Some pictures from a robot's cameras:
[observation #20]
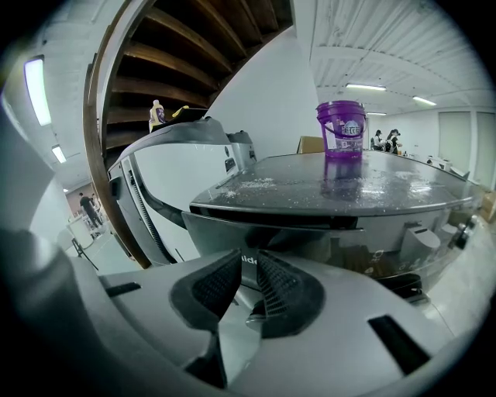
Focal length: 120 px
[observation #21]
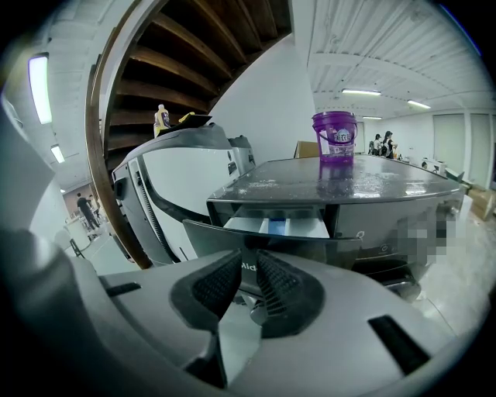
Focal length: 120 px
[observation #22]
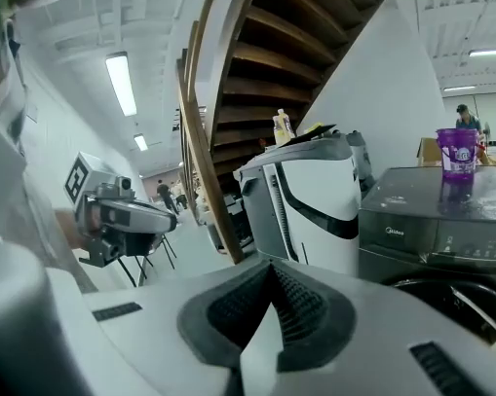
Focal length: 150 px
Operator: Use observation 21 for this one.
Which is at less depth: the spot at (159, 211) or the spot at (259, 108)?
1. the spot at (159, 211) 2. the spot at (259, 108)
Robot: 1
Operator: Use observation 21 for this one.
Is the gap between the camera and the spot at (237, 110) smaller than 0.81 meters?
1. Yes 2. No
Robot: 2
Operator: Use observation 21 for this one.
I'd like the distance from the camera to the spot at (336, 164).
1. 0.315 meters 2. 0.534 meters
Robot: 1
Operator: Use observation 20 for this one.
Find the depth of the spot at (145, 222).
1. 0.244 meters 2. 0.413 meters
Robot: 2
